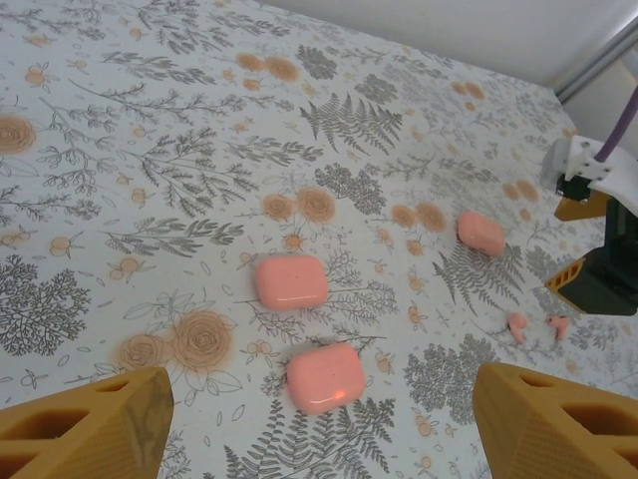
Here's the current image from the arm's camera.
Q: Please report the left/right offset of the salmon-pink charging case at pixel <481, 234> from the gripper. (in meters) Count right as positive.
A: +0.184
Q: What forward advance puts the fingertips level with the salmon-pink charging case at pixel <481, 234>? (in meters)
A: 0.336
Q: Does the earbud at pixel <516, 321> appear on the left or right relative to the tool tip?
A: right
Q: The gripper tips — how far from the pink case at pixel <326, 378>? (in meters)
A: 0.207
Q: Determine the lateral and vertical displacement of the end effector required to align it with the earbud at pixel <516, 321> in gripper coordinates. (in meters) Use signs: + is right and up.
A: [+0.210, -0.185]
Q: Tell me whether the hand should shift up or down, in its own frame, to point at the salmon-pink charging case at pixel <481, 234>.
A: down
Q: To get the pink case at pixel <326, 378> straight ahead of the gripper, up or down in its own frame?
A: down
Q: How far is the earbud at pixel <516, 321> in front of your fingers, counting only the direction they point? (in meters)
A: 0.270
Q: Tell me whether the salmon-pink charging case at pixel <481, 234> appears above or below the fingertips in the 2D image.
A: above
